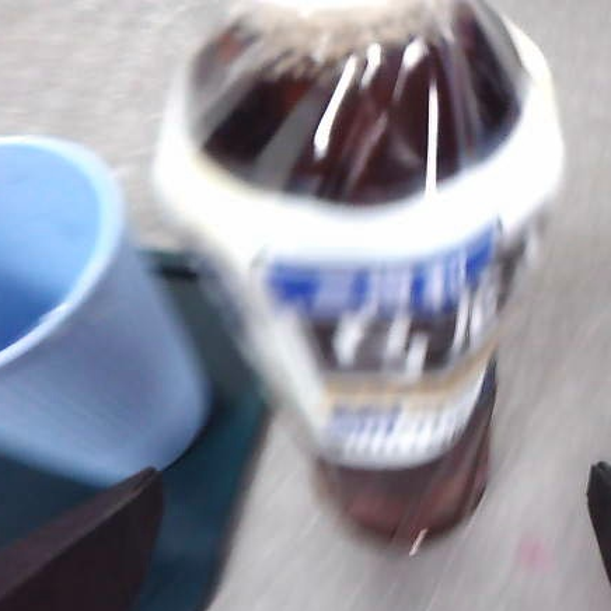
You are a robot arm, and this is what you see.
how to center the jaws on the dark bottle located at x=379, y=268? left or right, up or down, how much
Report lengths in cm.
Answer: Left by 0.1 cm, then up by 5.0 cm
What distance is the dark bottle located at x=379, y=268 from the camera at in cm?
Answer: 8.2 cm
